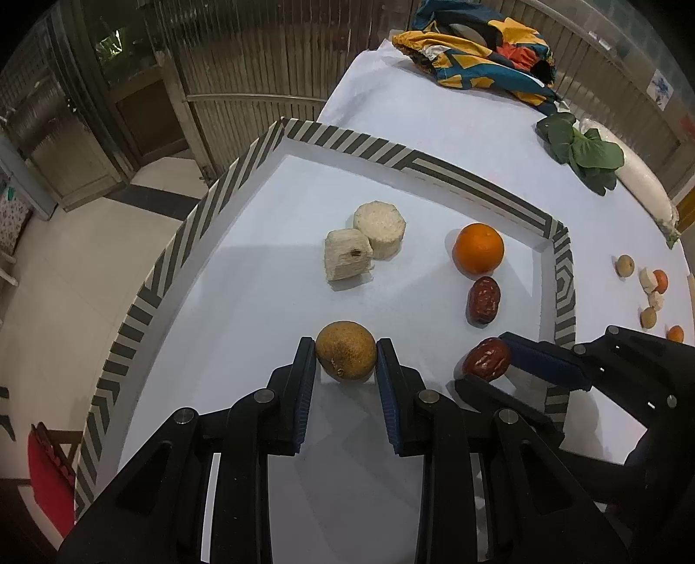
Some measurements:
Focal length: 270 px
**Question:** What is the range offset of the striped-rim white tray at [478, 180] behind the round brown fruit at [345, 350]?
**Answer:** 43 mm

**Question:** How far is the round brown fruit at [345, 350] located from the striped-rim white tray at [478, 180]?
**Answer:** 135 mm

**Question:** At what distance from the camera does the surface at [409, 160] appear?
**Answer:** 161 mm

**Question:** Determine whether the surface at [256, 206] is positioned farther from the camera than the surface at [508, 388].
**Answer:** yes

